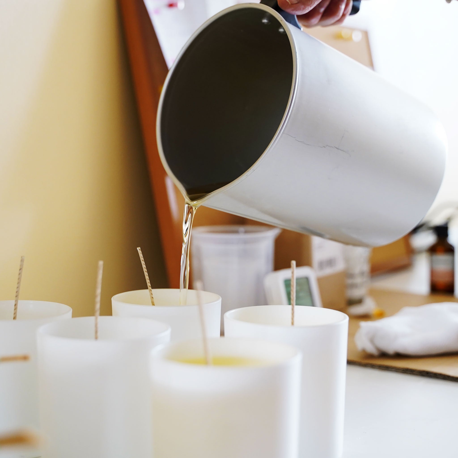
Query: Kindly provide the distance between the amber glass bottle at (442, 263) and the digital thermometer at (284, 287). A rough figure will do. Tell me briefly.
Result: Estimated: 13 inches.
Query: Please give distance of the candle jar rim at (226, 350) from the frosted glass candle jar at (172, 310). A rough figure will do. Tell me briefly.
Result: Around 3 inches, point to point.
Query: Give me the range from the camera to the candle jar rim at (226, 350). A rough figure will do. Tell me briefly.
Result: Around 19 inches.
Query: How far is the frosted glass candle jar at (172, 310) from where the picture was taken? A rough figure will do. Answer in a sentence.
Result: I'd estimate 21 inches.
Query: How much farther away does the amber glass bottle at (442, 263) sit than the spot at (132, 175)? A rough figure will do. Tell me briefly.
Result: Close to 9 inches.
Query: What's the camera's distance to the digital thermometer at (284, 287)? A rough figure will do. Tell me briefly.
Result: Depth: 31 inches.
Query: The spot at (234, 273) — depth? A rough figure will do. Tell me briefly.
Result: 31 inches.
Query: How far would I have to move to get from the spot at (234, 273) to the spot at (97, 193) in a straight line? A rough figure will do. Tell me briefly.
Result: Estimated: 6 inches.
